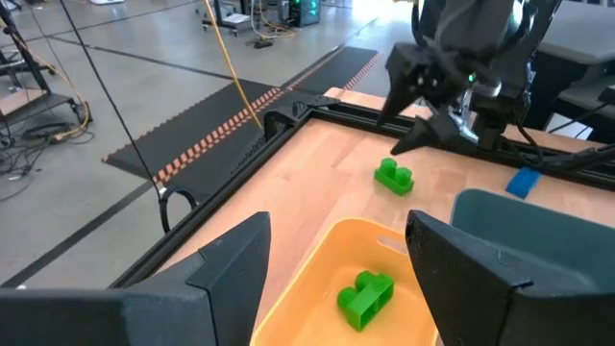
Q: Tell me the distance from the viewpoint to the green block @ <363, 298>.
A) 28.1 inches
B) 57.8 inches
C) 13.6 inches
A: C) 13.6 inches
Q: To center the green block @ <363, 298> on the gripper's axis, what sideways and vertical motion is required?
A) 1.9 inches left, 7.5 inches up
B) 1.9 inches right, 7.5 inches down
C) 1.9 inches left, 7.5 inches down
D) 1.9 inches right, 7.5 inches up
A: B) 1.9 inches right, 7.5 inches down
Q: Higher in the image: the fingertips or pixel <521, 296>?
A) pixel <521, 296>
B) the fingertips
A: B) the fingertips
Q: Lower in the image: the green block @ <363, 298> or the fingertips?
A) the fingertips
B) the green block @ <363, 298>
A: B) the green block @ <363, 298>
